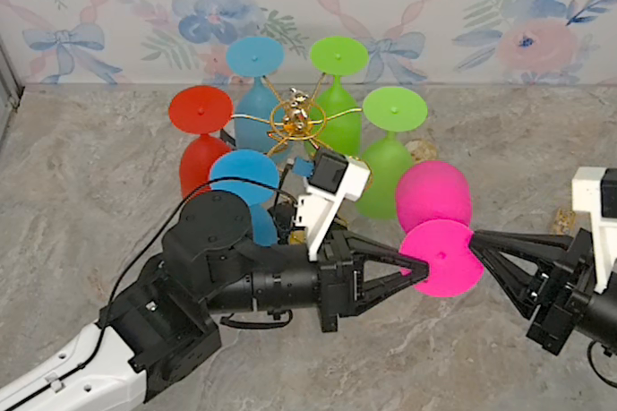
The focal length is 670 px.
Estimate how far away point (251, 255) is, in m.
0.513
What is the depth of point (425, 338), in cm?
93.3
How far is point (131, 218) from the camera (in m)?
1.060
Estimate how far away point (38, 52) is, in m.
1.208
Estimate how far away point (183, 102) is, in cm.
79.4
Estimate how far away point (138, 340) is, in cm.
52.6
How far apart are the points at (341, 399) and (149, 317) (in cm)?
42.5
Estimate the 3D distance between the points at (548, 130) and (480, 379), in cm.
48.6
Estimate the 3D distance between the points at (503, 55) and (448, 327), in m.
0.533
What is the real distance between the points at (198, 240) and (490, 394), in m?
0.560
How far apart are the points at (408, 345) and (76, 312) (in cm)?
47.2
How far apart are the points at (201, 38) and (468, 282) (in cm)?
74.3
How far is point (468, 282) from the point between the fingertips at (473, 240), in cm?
4.2
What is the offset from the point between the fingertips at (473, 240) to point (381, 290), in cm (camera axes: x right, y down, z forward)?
-7.8, 4.7, 1.5
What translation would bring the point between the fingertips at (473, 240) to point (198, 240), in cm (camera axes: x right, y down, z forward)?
-23.0, -0.9, -7.5
